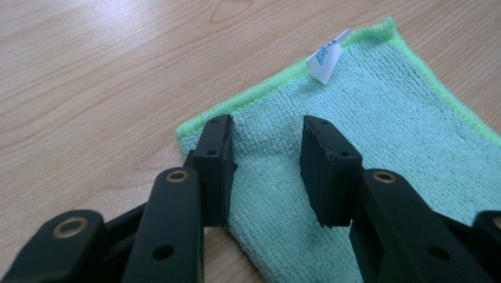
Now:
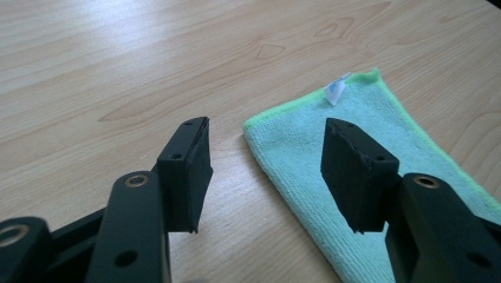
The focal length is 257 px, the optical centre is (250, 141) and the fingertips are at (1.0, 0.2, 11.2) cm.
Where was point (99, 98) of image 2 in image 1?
out of view
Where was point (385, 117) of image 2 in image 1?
[408, 93]
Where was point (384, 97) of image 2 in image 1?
[404, 61]
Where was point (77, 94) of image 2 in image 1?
out of view
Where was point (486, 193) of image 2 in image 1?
out of view
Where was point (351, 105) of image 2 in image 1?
[353, 80]
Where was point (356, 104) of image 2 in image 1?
[360, 78]
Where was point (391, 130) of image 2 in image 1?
[418, 113]
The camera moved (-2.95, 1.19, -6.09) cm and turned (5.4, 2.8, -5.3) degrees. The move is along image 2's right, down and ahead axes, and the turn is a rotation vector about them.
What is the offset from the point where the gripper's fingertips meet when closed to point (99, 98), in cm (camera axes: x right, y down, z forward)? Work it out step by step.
Same point in image 1: out of view, so can't triangulate
Depth ≈ 16.8 cm
Right of the camera = (x - centre x) × depth / focal length = (99 - 250) × 16.8 / 257 = -9.9 cm
Down from the camera = (y - centre y) × depth / focal length = (98 - 141) × 16.8 / 257 = -2.8 cm
Offset = (right, down, depth) - fingertips = (-9.9, -2.8, 16.8) - (1.0, 0.2, 11.2) = (-10.9, -3.0, 5.6) cm
Between the fingers? no
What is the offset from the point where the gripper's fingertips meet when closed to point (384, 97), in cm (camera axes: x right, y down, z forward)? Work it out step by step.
Same point in image 1: (404, 61)
Lens distortion: small
Without the rotation = (404, 61) rotated by (-5.4, -2.8, 5.3) degrees = (390, 102)
Parallax in x = 390 - 384 = 6 px, too small to triangulate
Depth ≈ 19.7 cm
Right of the camera = (x - centre x) × depth / focal length = (384 - 250) × 19.7 / 257 = 10.3 cm
Down from the camera = (y - centre y) × depth / focal length = (97 - 141) × 19.7 / 257 = -3.4 cm
Offset = (right, down, depth) - fingertips = (10.3, -3.4, 19.7) - (1.0, 0.2, 11.2) = (9.3, -3.6, 8.5) cm
Between the fingers? no
